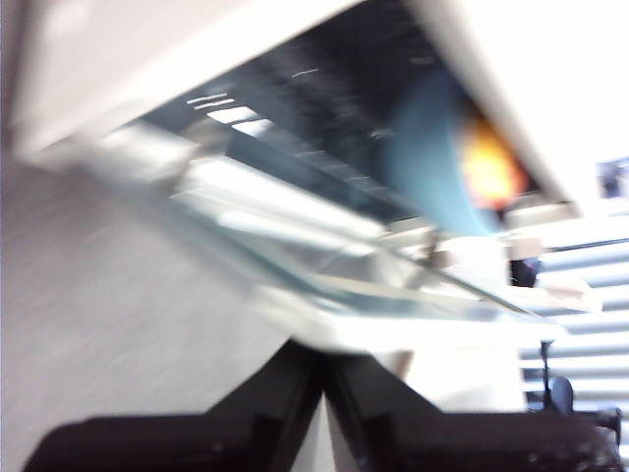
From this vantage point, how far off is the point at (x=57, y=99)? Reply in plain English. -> Estimated at 17.3 centimetres.
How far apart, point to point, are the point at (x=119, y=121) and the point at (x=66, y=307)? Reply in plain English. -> Somewhere around 10.6 centimetres.
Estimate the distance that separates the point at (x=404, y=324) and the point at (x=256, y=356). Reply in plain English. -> Straight line: 21.8 centimetres.
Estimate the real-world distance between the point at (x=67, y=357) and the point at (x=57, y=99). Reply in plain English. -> roughly 12.2 centimetres
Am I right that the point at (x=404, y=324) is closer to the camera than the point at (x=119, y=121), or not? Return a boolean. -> True
